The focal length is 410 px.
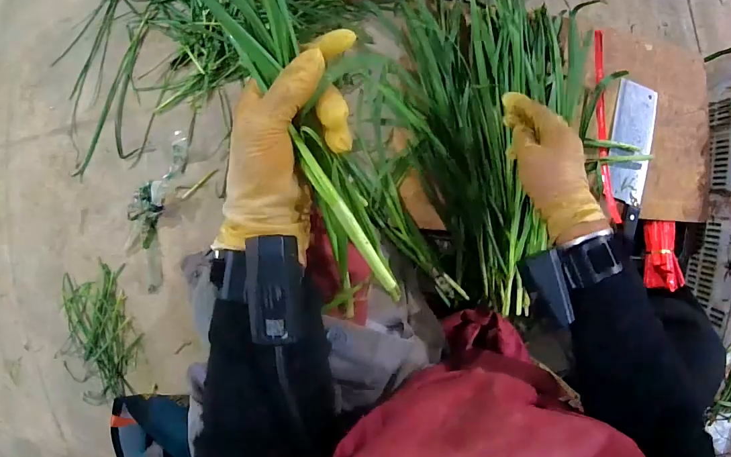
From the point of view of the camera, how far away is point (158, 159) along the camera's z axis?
76.8 cm

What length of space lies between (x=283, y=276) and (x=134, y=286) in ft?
2.35

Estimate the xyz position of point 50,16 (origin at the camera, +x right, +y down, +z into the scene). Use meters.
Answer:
(-0.791, -0.499, 0.699)

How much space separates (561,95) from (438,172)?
18.8 cm

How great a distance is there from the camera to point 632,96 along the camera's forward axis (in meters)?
0.47

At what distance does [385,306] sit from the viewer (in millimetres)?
406

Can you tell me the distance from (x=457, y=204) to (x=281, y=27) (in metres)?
0.30

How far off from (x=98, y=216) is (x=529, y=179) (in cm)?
84.4

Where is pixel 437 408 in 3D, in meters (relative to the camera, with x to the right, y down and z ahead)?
(0.047, 0.121, 0.254)

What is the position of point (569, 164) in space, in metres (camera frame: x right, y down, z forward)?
(0.191, -0.056, 0.349)

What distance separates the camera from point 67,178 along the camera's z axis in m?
0.76

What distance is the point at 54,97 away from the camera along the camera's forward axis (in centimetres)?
74.1

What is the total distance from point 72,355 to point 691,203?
1307 mm

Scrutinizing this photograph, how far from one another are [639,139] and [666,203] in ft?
0.34

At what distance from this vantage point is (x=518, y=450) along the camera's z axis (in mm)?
214

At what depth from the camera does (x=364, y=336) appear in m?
0.34

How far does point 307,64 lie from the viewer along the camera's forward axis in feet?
0.81

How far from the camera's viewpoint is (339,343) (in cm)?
33.1
